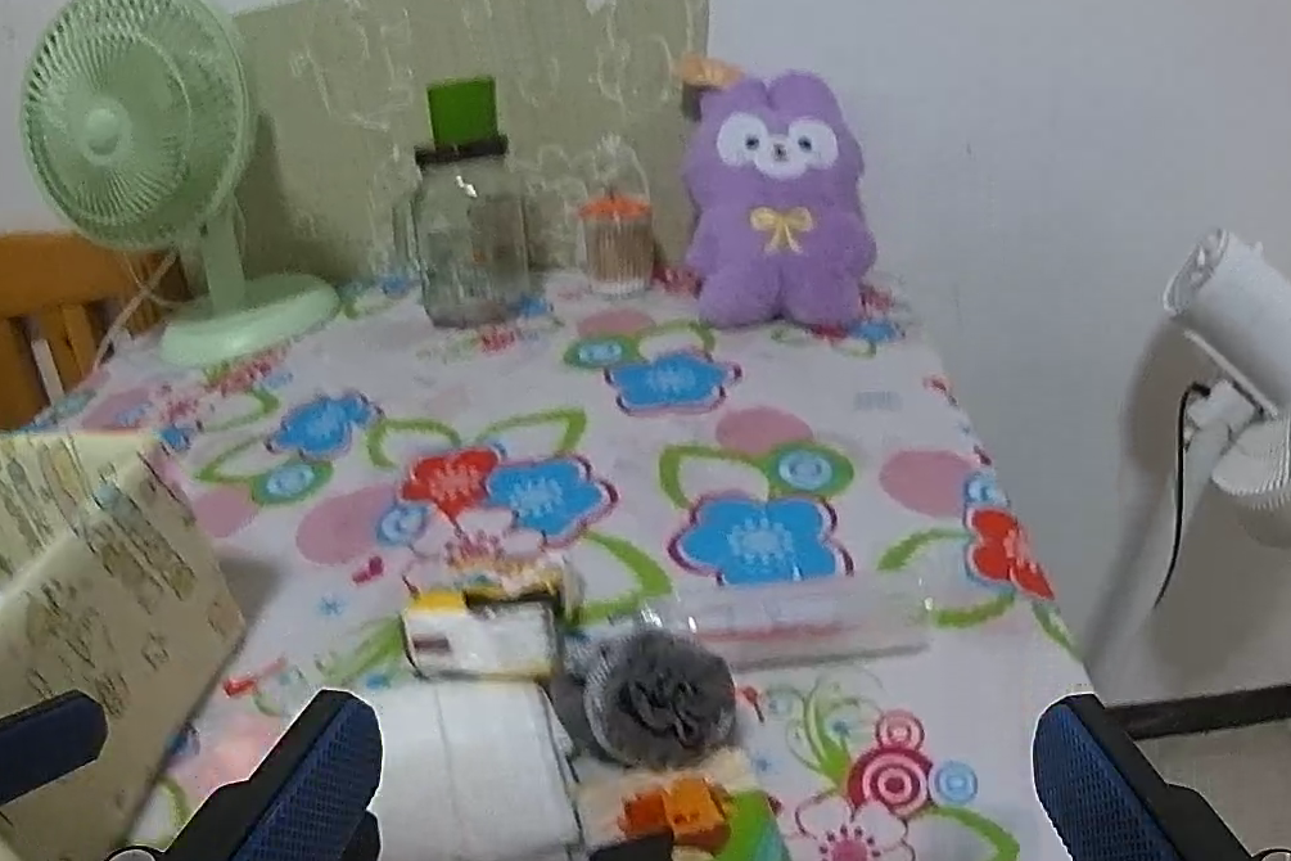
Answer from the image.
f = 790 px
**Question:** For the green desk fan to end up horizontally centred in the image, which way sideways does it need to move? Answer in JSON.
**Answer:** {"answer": "right"}

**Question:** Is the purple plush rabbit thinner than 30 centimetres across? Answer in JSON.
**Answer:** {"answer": true}

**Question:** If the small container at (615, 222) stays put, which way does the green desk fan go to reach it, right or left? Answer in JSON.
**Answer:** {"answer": "right"}

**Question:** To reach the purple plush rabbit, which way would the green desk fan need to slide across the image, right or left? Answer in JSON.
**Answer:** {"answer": "right"}

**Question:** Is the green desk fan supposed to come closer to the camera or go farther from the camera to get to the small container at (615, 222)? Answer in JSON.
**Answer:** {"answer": "farther"}

